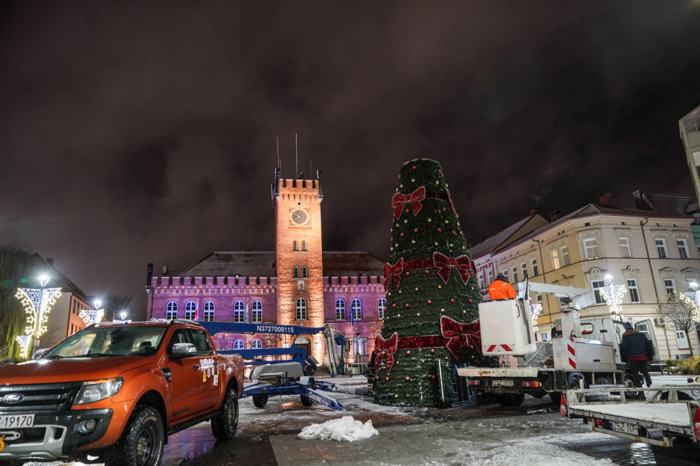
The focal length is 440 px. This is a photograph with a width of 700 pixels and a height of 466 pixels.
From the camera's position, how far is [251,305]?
44.2 meters

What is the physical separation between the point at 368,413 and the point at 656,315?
28604mm

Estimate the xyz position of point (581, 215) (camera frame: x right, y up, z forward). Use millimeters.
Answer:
(16925, 1275, 32406)

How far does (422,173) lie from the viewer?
1315cm

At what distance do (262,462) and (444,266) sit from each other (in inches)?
292

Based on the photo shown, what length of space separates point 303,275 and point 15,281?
2363 cm

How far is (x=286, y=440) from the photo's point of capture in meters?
7.55

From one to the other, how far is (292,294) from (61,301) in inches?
872

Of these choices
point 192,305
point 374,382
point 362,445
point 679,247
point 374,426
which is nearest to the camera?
point 362,445

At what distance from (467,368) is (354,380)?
15424 mm

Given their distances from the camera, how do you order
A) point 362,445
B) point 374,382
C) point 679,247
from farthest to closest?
point 679,247, point 374,382, point 362,445

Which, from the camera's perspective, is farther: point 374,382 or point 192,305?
point 192,305

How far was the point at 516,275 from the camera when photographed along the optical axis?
39938 mm

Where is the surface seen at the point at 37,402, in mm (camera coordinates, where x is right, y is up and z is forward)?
(-3190, -1726, 4520)

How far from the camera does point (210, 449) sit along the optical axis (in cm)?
702

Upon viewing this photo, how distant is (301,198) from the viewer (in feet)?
151

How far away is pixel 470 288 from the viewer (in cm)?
1233

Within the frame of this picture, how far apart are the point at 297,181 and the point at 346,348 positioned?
1870 centimetres

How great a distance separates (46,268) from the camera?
42.4 metres

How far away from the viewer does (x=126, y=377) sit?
485cm

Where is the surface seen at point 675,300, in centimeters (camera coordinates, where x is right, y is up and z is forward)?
(2050, -429, 2794)

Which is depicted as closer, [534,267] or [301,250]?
[534,267]

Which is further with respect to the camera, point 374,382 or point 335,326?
point 335,326
